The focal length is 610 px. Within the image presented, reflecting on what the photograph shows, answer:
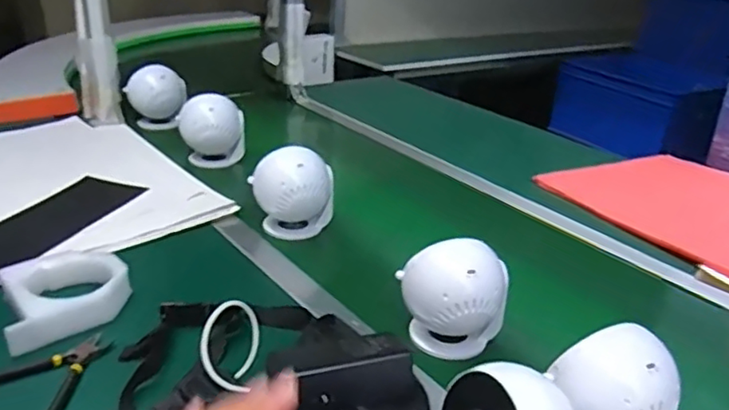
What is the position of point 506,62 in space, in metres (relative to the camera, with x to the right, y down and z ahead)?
(0.590, -0.588, 2.545)

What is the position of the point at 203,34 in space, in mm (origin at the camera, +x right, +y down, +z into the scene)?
(-614, -650, 2369)

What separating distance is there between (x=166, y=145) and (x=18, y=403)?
2.629 feet

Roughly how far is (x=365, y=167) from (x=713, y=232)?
63.37 inches

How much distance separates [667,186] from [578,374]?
75.3 cm

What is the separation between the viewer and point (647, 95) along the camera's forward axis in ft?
7.27

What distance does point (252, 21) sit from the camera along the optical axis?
245.7cm

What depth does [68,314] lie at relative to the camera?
66.3 cm

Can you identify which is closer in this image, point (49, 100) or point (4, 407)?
point (4, 407)

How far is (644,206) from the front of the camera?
1.07 m

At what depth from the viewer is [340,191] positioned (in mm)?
2411

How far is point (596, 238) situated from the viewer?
3.425 ft

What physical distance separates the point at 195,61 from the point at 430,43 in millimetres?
912

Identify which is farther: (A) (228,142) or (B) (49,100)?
(B) (49,100)

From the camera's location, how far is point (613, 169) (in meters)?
1.18

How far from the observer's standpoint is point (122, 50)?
6.913ft

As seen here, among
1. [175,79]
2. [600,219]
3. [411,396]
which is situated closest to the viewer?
[411,396]

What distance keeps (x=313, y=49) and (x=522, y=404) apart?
184.1 centimetres

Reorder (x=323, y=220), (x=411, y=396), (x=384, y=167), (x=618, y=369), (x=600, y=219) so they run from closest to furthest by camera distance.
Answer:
1. (x=618, y=369)
2. (x=411, y=396)
3. (x=323, y=220)
4. (x=600, y=219)
5. (x=384, y=167)

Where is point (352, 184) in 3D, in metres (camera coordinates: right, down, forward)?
(-0.048, -0.079, 2.406)

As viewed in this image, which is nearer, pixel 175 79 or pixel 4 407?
pixel 4 407

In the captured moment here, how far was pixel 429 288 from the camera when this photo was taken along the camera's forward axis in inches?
24.60

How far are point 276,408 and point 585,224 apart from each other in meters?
0.90
